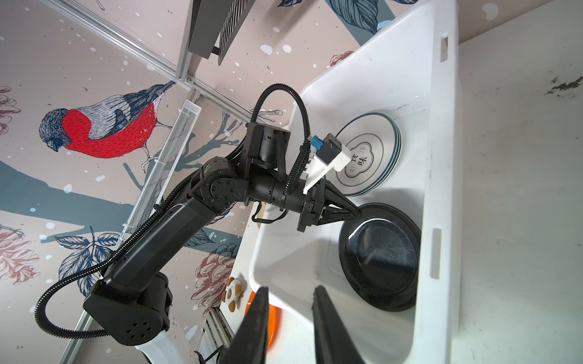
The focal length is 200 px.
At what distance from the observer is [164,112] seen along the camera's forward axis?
2.424ft

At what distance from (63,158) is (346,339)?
0.870 meters

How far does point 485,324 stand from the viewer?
0.228 metres

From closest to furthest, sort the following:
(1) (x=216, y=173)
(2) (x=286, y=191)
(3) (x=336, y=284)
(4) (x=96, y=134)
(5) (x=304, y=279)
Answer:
1. (1) (x=216, y=173)
2. (2) (x=286, y=191)
3. (3) (x=336, y=284)
4. (5) (x=304, y=279)
5. (4) (x=96, y=134)

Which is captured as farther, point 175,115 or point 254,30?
point 175,115

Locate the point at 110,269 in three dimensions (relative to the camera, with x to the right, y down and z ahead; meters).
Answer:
(-0.281, 0.132, 0.319)

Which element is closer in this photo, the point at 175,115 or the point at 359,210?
the point at 359,210

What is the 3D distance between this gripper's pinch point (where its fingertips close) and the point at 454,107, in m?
0.219

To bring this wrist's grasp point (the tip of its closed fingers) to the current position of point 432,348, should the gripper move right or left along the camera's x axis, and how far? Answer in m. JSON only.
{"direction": "right", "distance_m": 0.103}

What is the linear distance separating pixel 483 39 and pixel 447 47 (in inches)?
8.27

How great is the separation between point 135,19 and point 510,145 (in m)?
0.900

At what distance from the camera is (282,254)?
41.9 centimetres

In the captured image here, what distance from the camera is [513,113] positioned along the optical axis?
0.903ft

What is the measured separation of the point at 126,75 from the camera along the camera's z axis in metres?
0.680

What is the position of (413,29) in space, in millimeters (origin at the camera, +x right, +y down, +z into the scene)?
(180, -204, 299)

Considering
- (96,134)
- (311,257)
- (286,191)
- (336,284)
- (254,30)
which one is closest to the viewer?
(286,191)

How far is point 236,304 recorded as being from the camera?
655mm

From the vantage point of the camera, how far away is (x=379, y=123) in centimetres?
42.2

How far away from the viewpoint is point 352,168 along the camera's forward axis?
17.59 inches

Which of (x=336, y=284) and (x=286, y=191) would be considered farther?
(x=336, y=284)

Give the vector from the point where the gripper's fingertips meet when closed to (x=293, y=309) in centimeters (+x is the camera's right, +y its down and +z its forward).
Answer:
(0.5, 11.0, 17.5)

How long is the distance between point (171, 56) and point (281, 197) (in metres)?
0.674

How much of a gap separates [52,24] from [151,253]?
0.754 meters

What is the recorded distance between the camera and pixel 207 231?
31.77 inches

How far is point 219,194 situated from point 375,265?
274 millimetres

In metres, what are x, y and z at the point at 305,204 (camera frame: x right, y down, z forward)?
(0.024, 0.038, 0.319)

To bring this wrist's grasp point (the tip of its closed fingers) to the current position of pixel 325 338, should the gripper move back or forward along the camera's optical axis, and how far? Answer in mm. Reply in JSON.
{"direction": "back", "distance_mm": 28}
